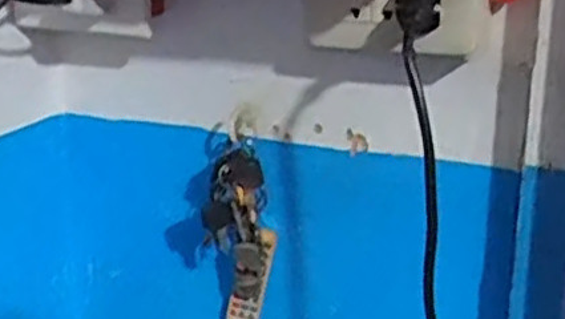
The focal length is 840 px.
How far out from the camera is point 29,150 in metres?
0.771

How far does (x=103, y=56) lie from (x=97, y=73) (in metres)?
0.017

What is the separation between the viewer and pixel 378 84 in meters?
0.616

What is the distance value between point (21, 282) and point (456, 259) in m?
0.423

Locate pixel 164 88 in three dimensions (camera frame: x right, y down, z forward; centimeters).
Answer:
(-10.2, -6.1, 72.1)

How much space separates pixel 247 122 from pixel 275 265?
13.1cm

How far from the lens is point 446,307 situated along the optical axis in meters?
0.693

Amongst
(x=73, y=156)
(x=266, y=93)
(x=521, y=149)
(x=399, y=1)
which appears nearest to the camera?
(x=399, y=1)

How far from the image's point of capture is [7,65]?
28.43 inches

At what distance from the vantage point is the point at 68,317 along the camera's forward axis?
826mm

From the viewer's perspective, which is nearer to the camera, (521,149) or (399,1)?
(399,1)

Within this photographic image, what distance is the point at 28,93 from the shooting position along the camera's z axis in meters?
0.740

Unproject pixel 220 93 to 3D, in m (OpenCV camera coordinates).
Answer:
(-0.052, -0.055, 0.704)

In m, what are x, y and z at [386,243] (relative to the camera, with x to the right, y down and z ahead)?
(0.083, 0.068, 0.674)

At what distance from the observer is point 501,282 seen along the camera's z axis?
0.646m

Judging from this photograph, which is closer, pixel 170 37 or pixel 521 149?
pixel 521 149

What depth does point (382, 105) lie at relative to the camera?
2.071 feet

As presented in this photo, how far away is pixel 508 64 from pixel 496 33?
0.082 feet

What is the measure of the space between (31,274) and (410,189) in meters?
0.394

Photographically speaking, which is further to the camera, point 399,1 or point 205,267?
point 205,267

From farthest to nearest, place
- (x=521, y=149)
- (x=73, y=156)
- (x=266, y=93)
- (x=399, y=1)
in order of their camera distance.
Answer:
(x=73, y=156), (x=266, y=93), (x=521, y=149), (x=399, y=1)

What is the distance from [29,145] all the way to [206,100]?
180mm

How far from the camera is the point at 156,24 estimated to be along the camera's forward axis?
2.314ft
